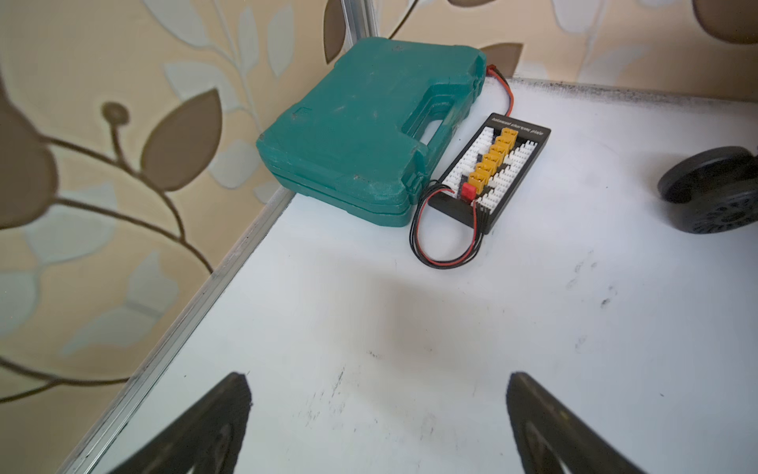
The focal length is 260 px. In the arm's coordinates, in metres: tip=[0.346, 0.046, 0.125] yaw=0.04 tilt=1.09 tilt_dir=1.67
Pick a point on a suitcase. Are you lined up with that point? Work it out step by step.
Suitcase: pixel (343, 150)
Where the gripper would land if lowered straight down: (395, 410)
Error right in the image ≈ -0.039 m
Error up in the image ≈ 0.200 m
Image right, in the arm's axes = (cos(yaw), sin(yaw)) = (cos(0.04), sin(0.04)) = (0.999, 0.040)
Image up, in the arm's axes = (-sin(yaw), cos(yaw)) = (-0.040, 0.999)
Move = error right × image right + error up × image up = -0.039 × (0.999, 0.040) + 0.200 × (-0.040, 0.999) = (-0.047, 0.198) m
Goal = tip + move = (0.346, 0.046) + (-0.047, 0.198) = (0.299, 0.244) m
Distance to move = √((-0.047)² + 0.198²) = 0.204 m
Lined up (within 0.02 m)? 0.204 ≥ 0.02, so no
